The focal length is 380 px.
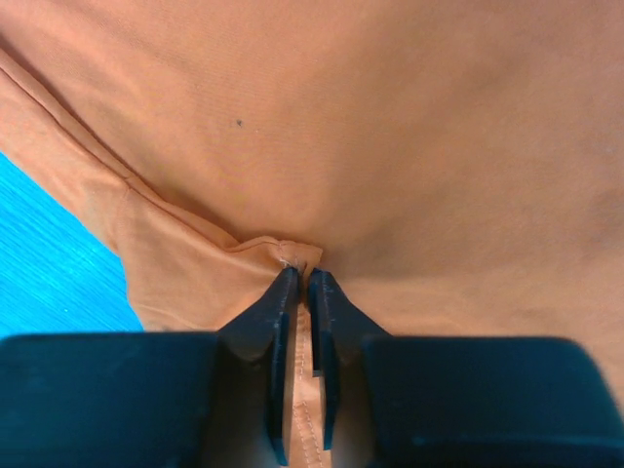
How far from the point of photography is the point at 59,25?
0.392 feet

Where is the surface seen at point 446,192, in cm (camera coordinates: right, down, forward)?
(4.7, -1.5, 13.5)

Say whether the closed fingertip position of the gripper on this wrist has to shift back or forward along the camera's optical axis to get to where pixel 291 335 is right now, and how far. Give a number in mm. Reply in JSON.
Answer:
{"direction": "back", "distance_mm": 40}

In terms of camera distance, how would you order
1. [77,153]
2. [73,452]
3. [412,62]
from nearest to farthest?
[73,452], [412,62], [77,153]

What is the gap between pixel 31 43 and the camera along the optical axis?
0.404 ft

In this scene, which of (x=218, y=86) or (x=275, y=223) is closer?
(x=218, y=86)

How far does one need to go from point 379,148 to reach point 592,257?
0.304ft

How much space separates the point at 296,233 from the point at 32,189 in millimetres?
108

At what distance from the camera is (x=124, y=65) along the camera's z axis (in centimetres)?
12.4

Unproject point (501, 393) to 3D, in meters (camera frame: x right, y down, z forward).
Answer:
(0.016, 0.013, 0.031)

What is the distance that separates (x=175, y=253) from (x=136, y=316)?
0.05 metres

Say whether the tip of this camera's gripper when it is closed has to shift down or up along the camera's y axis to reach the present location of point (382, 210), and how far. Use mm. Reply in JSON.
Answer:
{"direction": "up", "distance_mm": 27}

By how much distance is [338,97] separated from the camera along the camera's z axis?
122 millimetres

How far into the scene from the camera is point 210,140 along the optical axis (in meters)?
0.13

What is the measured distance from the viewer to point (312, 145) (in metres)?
0.13

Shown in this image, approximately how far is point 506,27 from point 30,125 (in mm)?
160

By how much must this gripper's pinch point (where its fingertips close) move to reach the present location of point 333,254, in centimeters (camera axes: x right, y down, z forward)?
(1.1, -1.0, 0.2)

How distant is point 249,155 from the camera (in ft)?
0.44

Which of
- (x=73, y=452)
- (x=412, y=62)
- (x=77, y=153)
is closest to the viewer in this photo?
(x=73, y=452)

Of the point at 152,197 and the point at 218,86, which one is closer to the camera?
the point at 218,86

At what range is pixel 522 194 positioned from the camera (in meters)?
0.13

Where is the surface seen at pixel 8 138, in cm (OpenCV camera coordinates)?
(-11.1, -3.5, 13.8)

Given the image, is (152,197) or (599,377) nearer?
(599,377)

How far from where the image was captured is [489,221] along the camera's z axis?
140 millimetres

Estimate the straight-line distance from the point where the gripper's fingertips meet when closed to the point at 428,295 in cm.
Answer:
5.1

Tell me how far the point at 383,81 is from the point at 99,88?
95 mm

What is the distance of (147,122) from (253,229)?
0.175 feet
